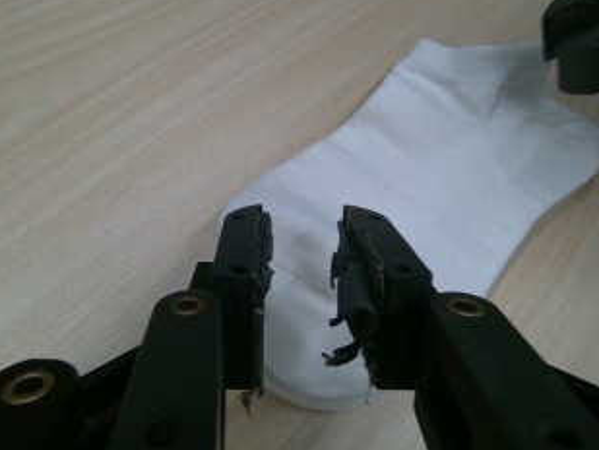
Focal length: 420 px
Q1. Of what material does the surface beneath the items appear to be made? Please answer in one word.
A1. Wood

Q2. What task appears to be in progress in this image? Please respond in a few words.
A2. Picking up or handling a sock

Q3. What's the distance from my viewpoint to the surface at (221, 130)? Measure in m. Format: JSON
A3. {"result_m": 0.167}

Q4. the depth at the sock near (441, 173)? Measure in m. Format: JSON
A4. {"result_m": 0.177}

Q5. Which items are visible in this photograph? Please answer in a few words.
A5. A white sock and black gripper parts

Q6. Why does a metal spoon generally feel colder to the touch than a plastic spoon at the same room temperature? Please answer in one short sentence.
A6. Metal conducts heat away from the skin faster than plastic does.

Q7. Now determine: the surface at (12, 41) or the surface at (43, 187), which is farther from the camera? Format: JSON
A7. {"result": "surface at (12, 41)"}

